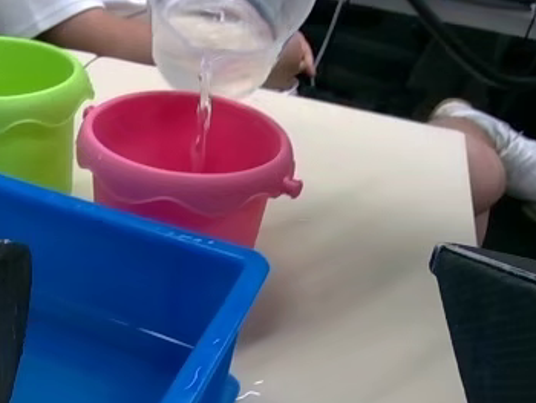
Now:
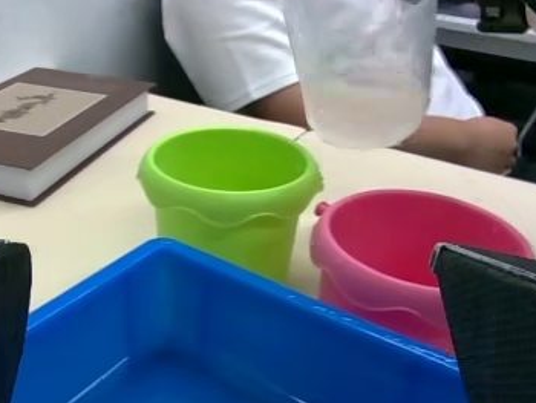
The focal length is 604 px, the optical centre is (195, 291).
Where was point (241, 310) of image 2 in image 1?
[2, 217]
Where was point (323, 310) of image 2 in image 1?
[83, 205]
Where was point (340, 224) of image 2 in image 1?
[104, 124]
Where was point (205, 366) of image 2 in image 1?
out of view
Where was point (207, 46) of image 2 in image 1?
out of view
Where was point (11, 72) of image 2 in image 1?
out of view
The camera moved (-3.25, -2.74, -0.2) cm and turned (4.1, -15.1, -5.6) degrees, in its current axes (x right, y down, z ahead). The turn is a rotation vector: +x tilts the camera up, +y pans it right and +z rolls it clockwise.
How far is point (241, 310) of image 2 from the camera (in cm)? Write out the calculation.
Match in image 1: (2, 217)
Lens distortion: small
With the camera's turn undone = (2, 217) rotated by (-4.1, 15.1, 5.6) degrees = (173, 253)
Shift in x = 173 - 241 = -68 px
Pixels from centre = 173 - 195 = -22 px
Depth = (focal length · move right - pixels from centre · move ahead) / shift = (604 · (-3.25) - (-22) · (-0.2)) / (-68) = (-1963 - 4.4) / (-68) = -1967.4 / (-68) = 28.9 cm
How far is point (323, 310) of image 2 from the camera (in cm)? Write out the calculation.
Match in image 1: (83, 205)
Lens distortion: small
With the camera's turn undone = (83, 205) rotated by (-4.1, 15.1, 5.6) degrees = (250, 247)
Shift in x = 250 - 323 = -73 px
Pixels from centre = 250 - 195 = 55 px
Depth = (focal length · move right - pixels from centre · move ahead) / shift = (604 · (-3.25) - 55 · (-0.2)) / (-73) = (-1963 - (-11)) / (-73) = -1952 / (-73) = 26.7 cm
